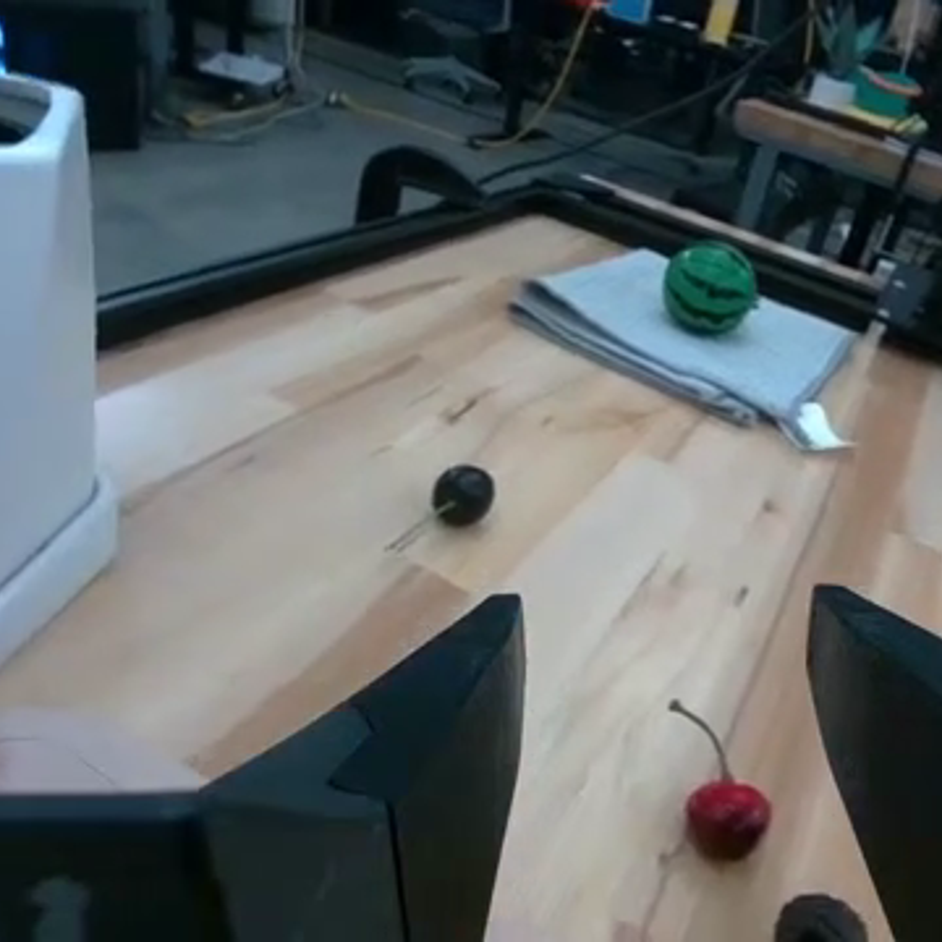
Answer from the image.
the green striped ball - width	6 cm
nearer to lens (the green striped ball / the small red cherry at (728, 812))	the small red cherry
